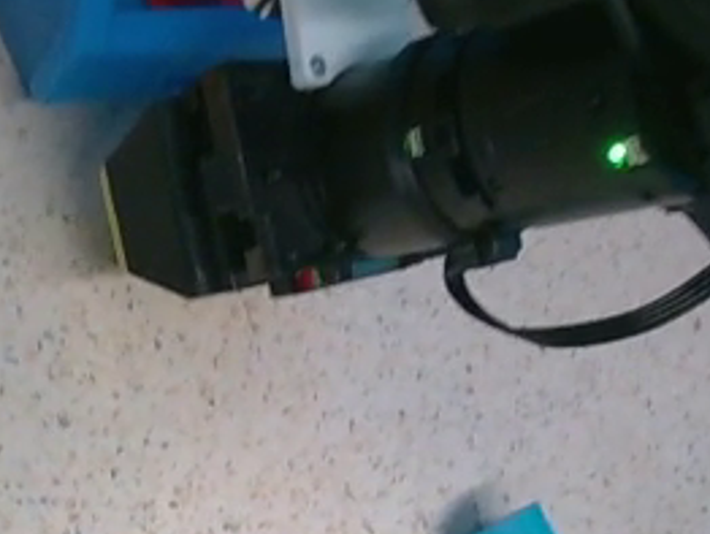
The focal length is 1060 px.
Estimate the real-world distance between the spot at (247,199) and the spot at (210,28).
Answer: 4.3 inches.
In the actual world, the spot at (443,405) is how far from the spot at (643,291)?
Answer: 6.8 inches.
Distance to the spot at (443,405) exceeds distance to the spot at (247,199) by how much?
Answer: 5.8 inches.
